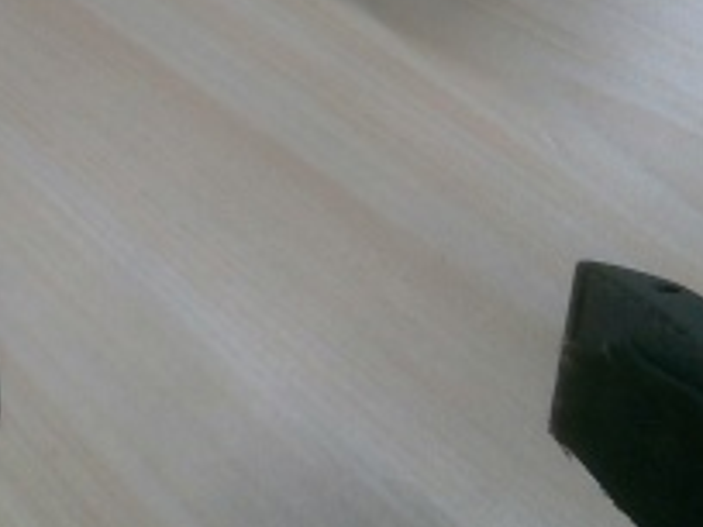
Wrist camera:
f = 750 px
Query: Say the depth of the point at [604, 18].
A) 58.4cm
B) 36.2cm
C) 22.4cm
D) 94.4cm
Result: C)
Query: From this vantage point, how far off is the point at [70, 397]?
A) 20.9cm
B) 10.3cm
C) 14.7cm
Result: C)
Query: Does the camera see the point at [611, 359] from a shorter distance than the point at [377, 84]?
A) Yes
B) No
Result: A)
Query: Who's farther from the camera here, the point at [194, 363] or the point at [422, 108]?
A) the point at [194, 363]
B) the point at [422, 108]
Result: B)
